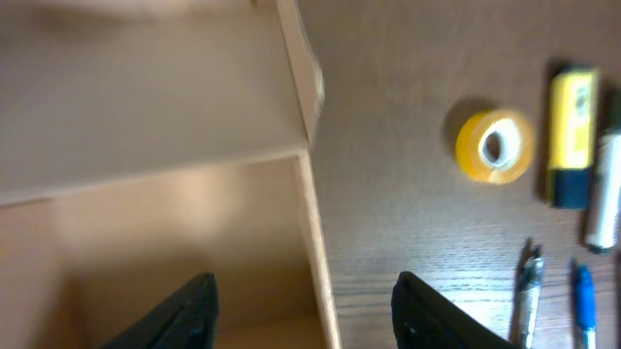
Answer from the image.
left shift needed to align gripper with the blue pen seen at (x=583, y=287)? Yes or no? No
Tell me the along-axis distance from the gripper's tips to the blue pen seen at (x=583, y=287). 12.9 cm
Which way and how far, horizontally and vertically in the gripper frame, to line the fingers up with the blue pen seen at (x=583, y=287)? 23.4 cm right, 13.2 cm down
